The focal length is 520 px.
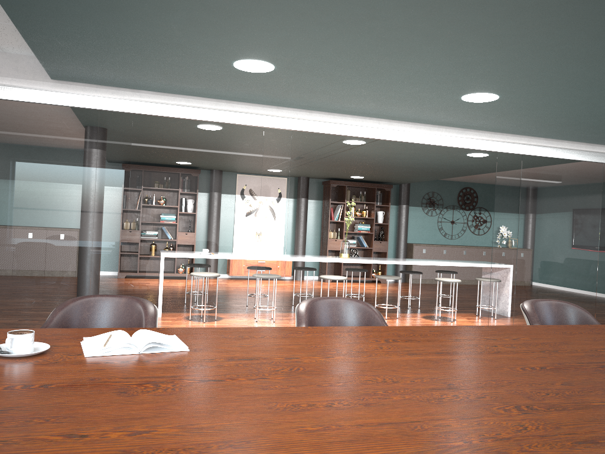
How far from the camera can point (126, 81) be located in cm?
369

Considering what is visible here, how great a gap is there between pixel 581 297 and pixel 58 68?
5084 millimetres

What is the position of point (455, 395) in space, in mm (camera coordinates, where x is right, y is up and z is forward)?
(365, -400, 1247)

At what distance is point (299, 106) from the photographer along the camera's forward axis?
13.7 feet

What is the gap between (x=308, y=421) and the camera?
40.6 inches

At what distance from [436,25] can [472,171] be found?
592 cm

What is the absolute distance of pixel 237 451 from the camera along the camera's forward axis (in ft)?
2.88

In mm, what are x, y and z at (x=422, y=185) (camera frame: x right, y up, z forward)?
(2577, 897, 11284)

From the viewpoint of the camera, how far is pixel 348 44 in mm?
2702

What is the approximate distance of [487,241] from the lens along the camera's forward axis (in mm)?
11781

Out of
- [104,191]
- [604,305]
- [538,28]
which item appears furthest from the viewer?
[604,305]

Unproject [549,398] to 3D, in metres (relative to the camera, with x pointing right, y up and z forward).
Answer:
(0.59, -0.41, 1.26)

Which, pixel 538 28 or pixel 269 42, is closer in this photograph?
pixel 538 28

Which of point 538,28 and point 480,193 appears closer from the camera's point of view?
point 538,28

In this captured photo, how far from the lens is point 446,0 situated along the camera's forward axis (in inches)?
83.7

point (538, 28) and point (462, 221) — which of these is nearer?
point (538, 28)

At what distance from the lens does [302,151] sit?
6.75m

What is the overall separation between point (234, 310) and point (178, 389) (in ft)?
10.2

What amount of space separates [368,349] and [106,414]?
88 centimetres

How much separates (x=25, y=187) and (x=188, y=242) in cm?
123

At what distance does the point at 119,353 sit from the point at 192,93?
285cm

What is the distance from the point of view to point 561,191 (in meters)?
5.18

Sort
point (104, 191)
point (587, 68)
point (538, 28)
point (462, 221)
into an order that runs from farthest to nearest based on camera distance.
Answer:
point (462, 221), point (104, 191), point (587, 68), point (538, 28)
